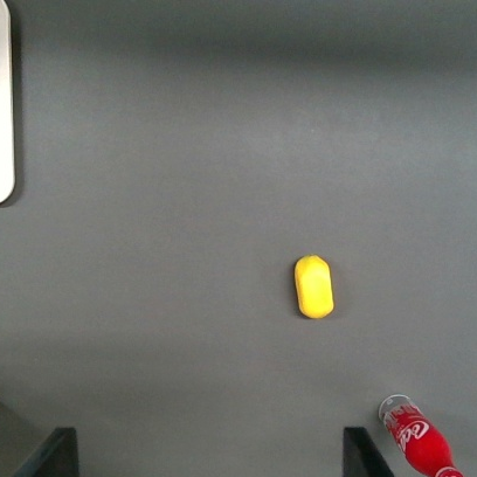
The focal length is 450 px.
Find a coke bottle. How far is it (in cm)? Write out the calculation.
Position in the image: (419, 439)
Endpoints: (410, 462), (441, 434)
Size in the image = sqrt((441 - 410)**2 + (462 - 434)**2) = 42 px
Real size ~ 5.1 cm
Distance = focal length * real size / size in the image = 450 * 5.1 / 42 = 54.6 cm
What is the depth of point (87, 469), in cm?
65.4
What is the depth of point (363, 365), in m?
0.627
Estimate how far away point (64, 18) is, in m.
0.561
